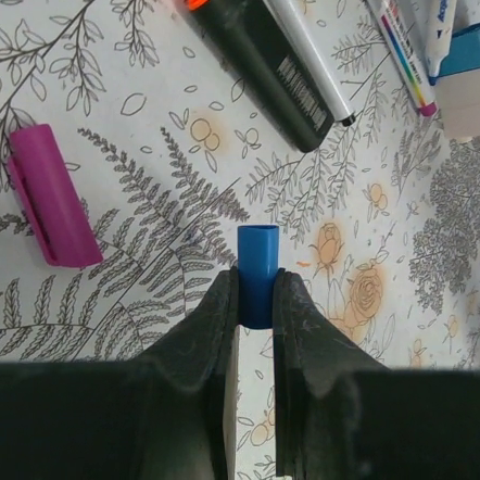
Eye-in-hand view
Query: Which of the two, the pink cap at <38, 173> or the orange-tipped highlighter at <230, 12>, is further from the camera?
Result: The orange-tipped highlighter
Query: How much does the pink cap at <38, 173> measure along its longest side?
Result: 0.040 meters
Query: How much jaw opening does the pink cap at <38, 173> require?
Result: 0.014 meters
